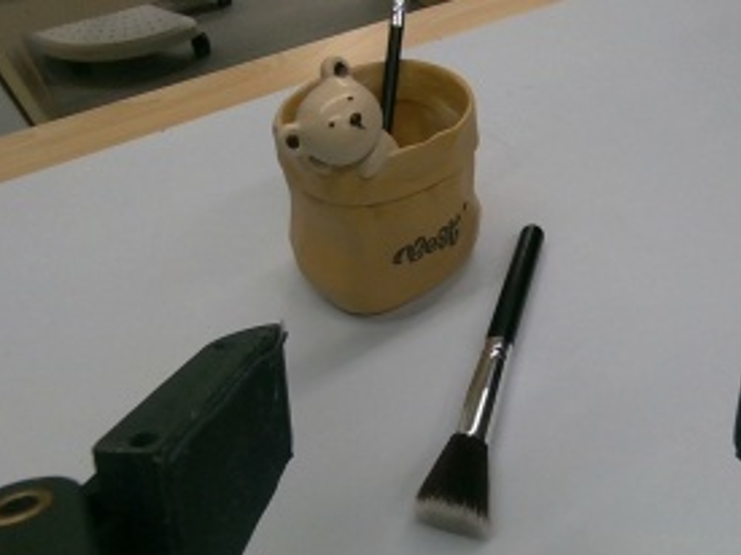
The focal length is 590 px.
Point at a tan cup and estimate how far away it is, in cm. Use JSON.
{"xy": [383, 230], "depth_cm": 22.1}
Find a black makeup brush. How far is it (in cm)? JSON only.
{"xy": [454, 488], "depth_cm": 18.9}
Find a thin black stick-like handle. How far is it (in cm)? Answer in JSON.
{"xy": [513, 292], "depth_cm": 25.0}
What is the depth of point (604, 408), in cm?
22.4
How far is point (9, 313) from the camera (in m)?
0.264
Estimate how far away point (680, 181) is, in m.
0.312
